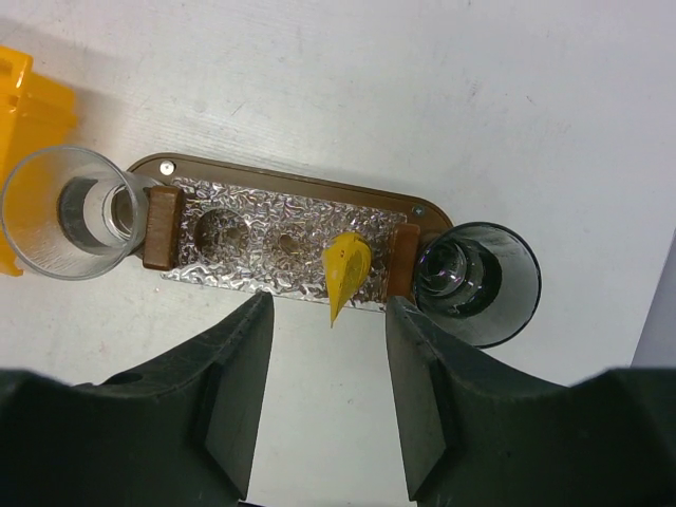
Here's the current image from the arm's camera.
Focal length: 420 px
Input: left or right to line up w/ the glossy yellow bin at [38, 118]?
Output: With the gripper as reference, the glossy yellow bin sits to the left.
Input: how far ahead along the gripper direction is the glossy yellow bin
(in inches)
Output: The axial distance from the jaws to the glossy yellow bin is 8.1in.
